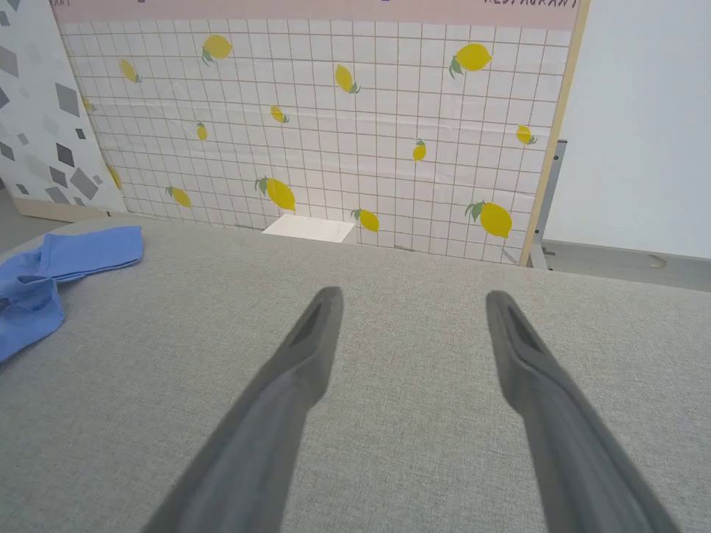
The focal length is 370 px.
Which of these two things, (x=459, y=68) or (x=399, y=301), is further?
(x=459, y=68)

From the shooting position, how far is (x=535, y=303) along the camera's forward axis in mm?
353

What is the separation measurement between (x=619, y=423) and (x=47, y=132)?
5.261ft

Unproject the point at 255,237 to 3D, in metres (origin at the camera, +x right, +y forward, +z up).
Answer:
(-0.131, 0.507, 0.038)

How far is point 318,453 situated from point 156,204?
1.218 meters

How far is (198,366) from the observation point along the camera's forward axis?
11.83 inches

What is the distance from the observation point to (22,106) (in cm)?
119.8

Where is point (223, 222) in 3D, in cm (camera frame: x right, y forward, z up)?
(-40.3, 118.4, 13.6)

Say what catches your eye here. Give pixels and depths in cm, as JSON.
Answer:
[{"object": "T-shirt", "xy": [9, 296], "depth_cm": 34.8}]

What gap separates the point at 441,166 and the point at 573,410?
85.9cm

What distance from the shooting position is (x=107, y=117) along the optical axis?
3.669 ft

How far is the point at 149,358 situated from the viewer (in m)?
0.311

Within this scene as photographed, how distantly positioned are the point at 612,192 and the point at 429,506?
103.6 centimetres

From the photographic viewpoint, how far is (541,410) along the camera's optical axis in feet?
0.228

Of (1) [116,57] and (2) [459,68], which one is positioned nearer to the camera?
(2) [459,68]

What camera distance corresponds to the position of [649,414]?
0.781 feet

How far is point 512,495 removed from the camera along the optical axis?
0.203 meters
